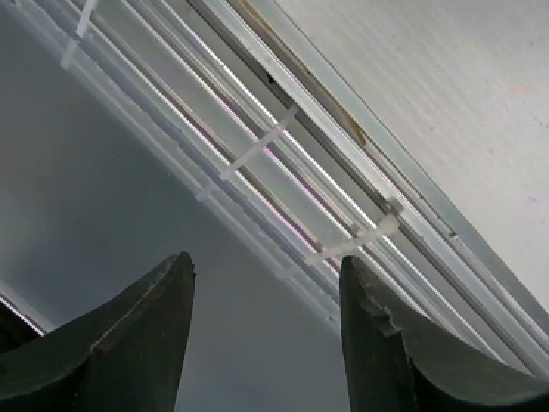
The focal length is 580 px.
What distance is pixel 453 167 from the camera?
224 mm

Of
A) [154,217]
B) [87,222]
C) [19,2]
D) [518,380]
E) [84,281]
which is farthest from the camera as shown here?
[84,281]

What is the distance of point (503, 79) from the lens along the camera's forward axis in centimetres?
18.8

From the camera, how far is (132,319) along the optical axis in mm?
99

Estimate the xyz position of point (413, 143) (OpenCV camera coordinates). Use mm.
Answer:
(55, -24, 225)

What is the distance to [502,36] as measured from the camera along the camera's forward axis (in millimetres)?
179

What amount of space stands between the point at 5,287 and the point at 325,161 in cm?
52.3

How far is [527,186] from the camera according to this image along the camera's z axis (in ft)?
0.696

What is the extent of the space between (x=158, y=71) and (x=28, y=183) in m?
0.209

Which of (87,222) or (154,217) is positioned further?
(87,222)

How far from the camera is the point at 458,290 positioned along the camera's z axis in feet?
0.899

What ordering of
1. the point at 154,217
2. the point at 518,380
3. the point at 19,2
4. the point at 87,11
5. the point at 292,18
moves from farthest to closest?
1. the point at 154,217
2. the point at 19,2
3. the point at 87,11
4. the point at 292,18
5. the point at 518,380

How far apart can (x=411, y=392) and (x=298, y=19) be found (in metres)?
0.172

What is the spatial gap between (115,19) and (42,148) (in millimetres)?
150

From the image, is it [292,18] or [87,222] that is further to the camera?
[87,222]

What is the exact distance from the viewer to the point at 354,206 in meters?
0.273

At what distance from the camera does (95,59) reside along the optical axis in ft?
0.971

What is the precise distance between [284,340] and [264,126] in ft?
0.595

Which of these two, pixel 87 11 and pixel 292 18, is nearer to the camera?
pixel 292 18

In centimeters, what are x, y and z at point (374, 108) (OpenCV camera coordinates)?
(3.9, -3.8, 22.4)

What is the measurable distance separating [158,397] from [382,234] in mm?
181

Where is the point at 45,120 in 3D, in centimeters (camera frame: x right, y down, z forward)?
(-14.2, -5.3, 36.1)

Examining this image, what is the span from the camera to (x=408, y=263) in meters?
0.281
